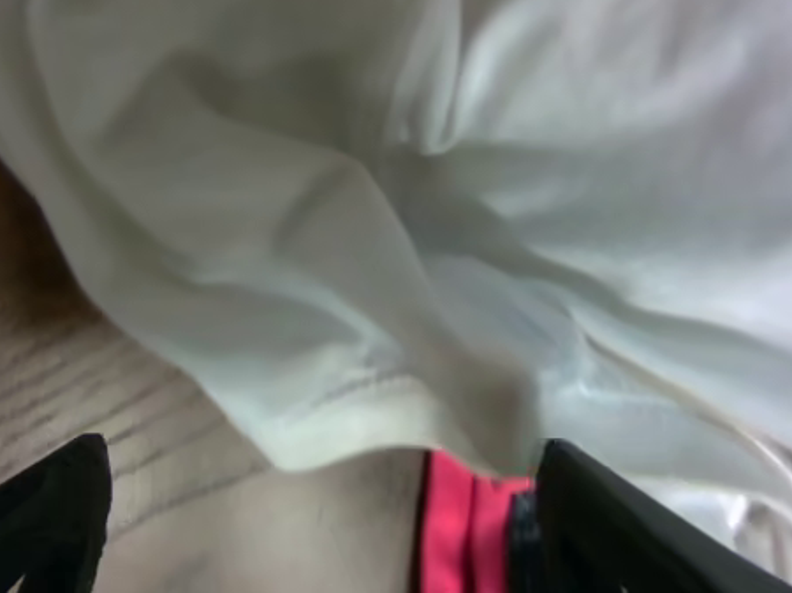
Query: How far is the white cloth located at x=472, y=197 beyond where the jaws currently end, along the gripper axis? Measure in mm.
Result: 59 millimeters
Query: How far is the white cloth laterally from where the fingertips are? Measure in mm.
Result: Right: 35 millimeters
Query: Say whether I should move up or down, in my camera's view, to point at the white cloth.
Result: Up
